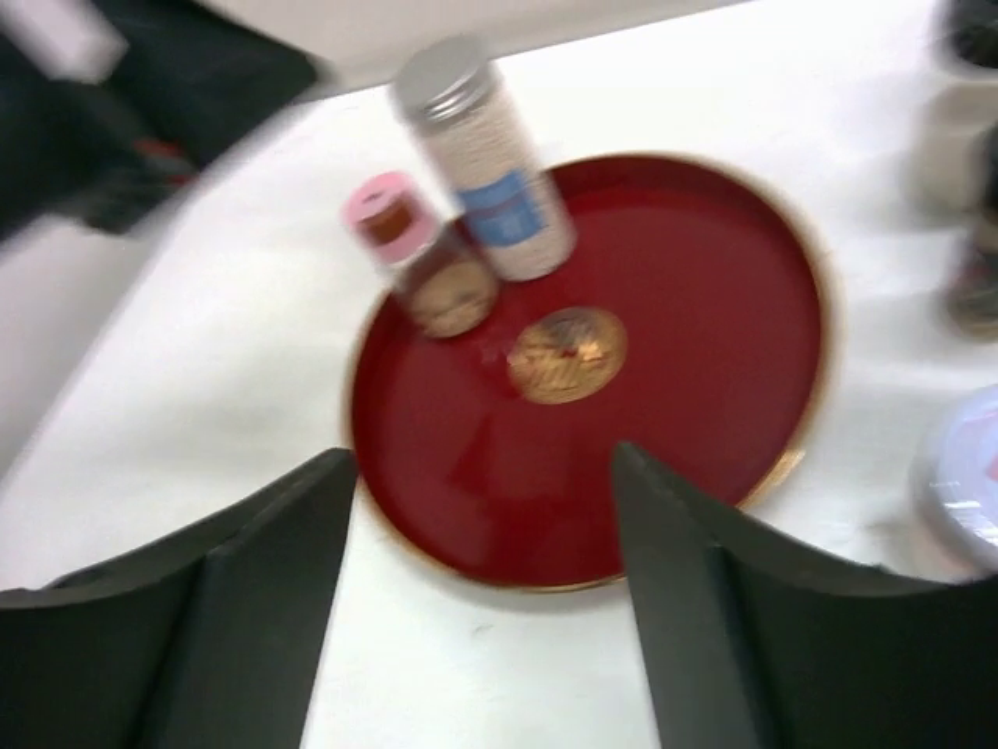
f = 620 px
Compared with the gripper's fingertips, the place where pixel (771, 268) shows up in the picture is higher.
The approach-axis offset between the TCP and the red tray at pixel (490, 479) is 4 inches.
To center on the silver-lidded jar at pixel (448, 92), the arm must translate left.
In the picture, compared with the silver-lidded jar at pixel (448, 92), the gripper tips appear lower.
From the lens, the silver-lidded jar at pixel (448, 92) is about 12 inches away.
